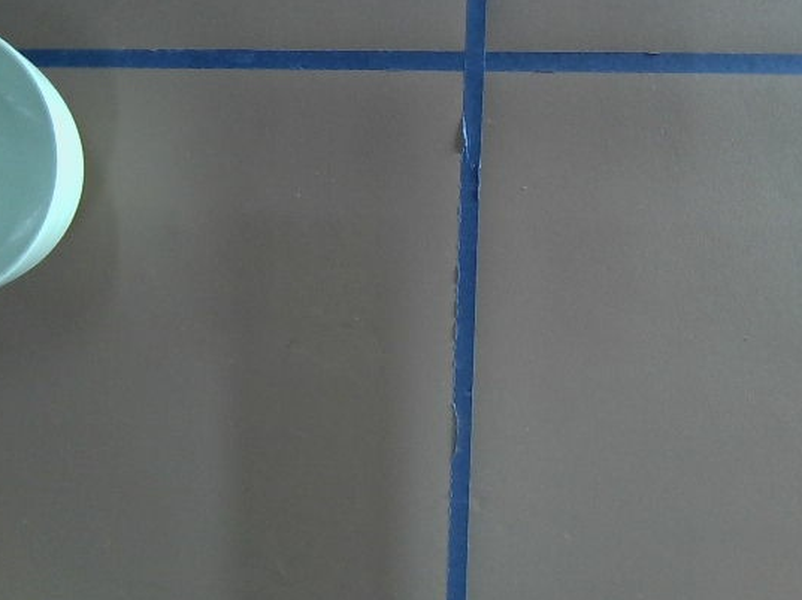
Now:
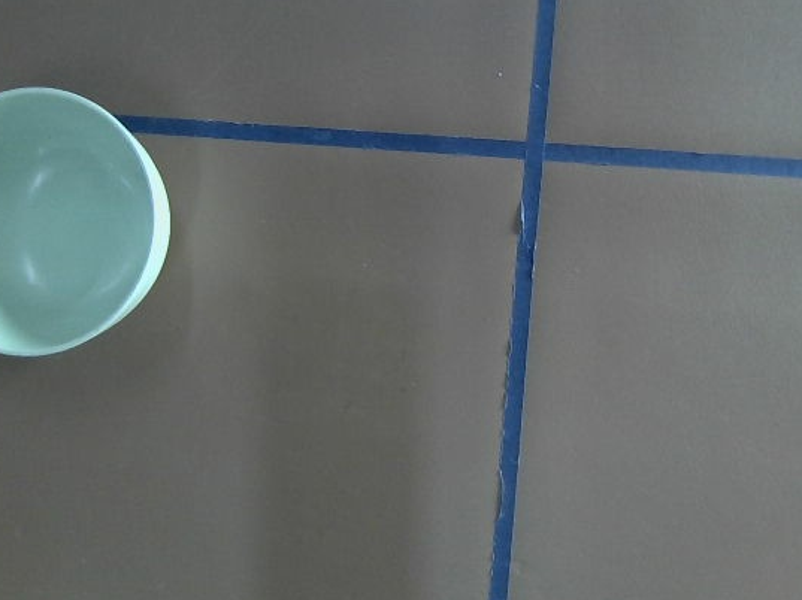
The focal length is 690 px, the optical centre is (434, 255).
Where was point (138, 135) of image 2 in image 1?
[44, 67]
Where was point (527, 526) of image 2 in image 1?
[486, 461]
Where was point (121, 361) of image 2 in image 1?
[49, 313]
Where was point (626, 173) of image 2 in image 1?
[574, 80]
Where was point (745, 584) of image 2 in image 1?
[718, 509]
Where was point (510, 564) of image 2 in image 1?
[469, 502]
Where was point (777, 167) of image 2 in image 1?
[737, 64]
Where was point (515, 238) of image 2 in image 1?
[458, 156]
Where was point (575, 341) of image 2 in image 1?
[528, 264]
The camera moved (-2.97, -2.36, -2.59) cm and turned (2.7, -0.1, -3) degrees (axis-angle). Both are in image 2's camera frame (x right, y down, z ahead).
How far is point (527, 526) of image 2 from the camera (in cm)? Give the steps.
Same point in image 1: (486, 461)
Lens distortion: small
Corrected for the turn = (486, 461) rotated by (-2.7, 0.1, 3) degrees = (476, 499)
Shift in x = 476 − 527 = -51 px
Pixels from centre = 476 − 434 = 42 px
Depth = (focal length × move right − pixels from centre × move ahead) ÷ shift = (690 × (-2.97) − 42 × (-2.59)) ÷ (-51) = (-2049.3 − (-108.78)) ÷ (-51) = -1940.52 ÷ (-51) = 38.0 cm
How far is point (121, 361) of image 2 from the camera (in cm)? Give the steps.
Same point in image 1: (49, 313)
Lens distortion: small
Corrected for the turn = (49, 313) rotated by (-2.7, 0.1, 3) degrees = (46, 325)
Shift in x = 46 − 121 = -75 px
Pixels from centre = 46 − 434 = -388 px
Depth = (focal length × move right − pixels from centre × move ahead) ÷ shift = (690 × (-2.97) − (-388) × (-2.59)) ÷ (-75) = (-2049.3 − 1004.92) ÷ (-75) = -3054.22 ÷ (-75) = 40.7 cm
